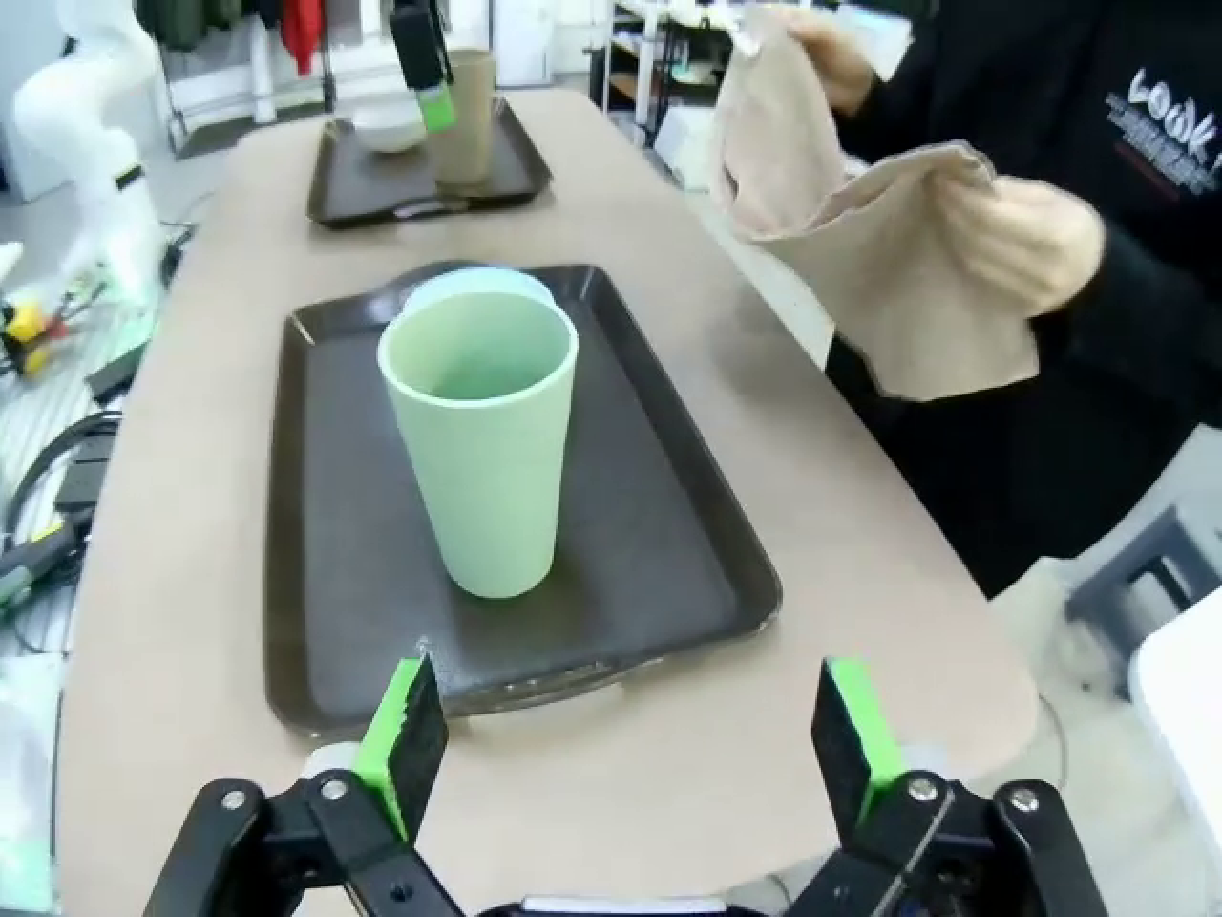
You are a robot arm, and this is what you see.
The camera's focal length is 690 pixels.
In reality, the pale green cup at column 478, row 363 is 8 centimeters wide.
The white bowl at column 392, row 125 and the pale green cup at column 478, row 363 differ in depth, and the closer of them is the pale green cup.
